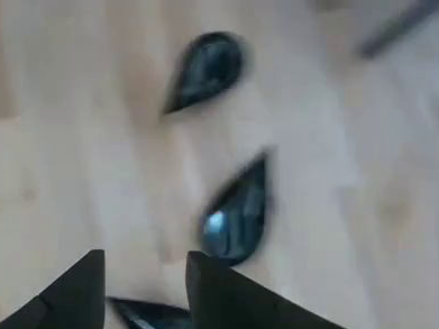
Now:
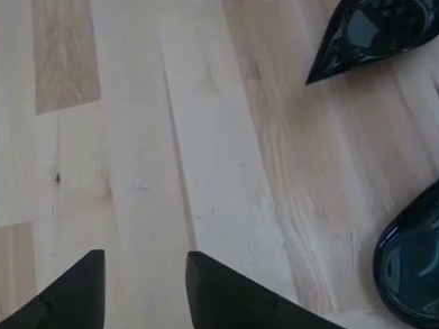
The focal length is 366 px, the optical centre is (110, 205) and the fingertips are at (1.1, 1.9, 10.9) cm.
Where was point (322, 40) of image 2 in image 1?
[172, 81]
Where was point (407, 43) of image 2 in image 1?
[220, 87]
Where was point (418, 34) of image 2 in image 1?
[226, 80]
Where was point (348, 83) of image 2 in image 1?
[187, 114]
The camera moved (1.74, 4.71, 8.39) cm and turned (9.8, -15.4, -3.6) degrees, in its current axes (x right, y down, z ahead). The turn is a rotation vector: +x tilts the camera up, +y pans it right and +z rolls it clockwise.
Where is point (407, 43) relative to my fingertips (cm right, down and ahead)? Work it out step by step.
Match in image 1: (220, 87)
Lens distortion: small
Without the rotation = (220, 87) rotated by (-9.8, 15.4, 3.6) degrees = (339, 154)
Parallax in y = 154 - 43 = 111 px
Pixels from centre = 154 - 205 = -51 px
Depth = (focal length * move down - pixels from centre * move ahead) / parallax = (366 * 4.71 - (-51) * 8.39) / 111 = (1723.86 - (-427.89)) / 111 = 2151.75 / 111 = 19.4 cm
Right of the camera ≈ 16.0 cm
Down from the camera ≈ -8.7 cm
Offset = (right, down, depth) - fingertips = (16.0, -8.7, 19.4) - (1.1, 1.9, 10.9) = (14.9, -10.6, 8.5) cm
Is that point where the fingertips would close? no
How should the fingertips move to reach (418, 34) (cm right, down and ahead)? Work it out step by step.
Match in image 1: (226, 80)
Lens distortion: small
Without the rotation = (226, 80) rotated by (-9.8, 15.4, 3.6) degrees = (346, 146)
Parallax in y = 146 - 34 = 112 px
Pixels from centre = 146 - 205 = -59 px
Depth = (focal length * move down - pixels from centre * move ahead) / parallax = (366 * 4.71 - (-59) * 8.39) / 112 = (1723.86 - (-495.01)) / 112 = 2218.87 / 112 = 19.8 cm
Right of the camera ≈ 16.9 cm
Down from the camera ≈ -9.4 cm
Offset = (right, down, depth) - fingertips = (16.9, -9.4, 19.8) - (1.1, 1.9, 10.9) = (15.8, -11.3, 8.9) cm
Is that point where the fingertips would close? no
